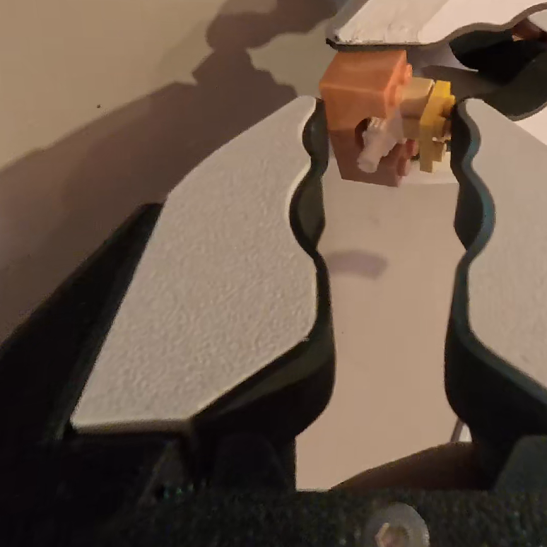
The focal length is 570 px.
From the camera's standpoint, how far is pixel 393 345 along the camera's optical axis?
0.775 ft

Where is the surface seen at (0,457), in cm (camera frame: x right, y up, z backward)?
(-2.6, -1.7, -7.2)

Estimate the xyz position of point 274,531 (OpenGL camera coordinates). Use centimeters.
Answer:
(0.1, -2.1, -5.7)

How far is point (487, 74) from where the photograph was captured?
0.177 metres

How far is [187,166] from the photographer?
0.595ft

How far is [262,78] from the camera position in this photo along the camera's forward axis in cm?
19.2

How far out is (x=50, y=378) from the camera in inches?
3.05

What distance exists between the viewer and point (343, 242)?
21.8cm

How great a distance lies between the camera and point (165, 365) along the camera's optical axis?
0.076 meters

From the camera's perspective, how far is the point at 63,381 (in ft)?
0.252

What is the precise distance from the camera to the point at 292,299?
0.265ft
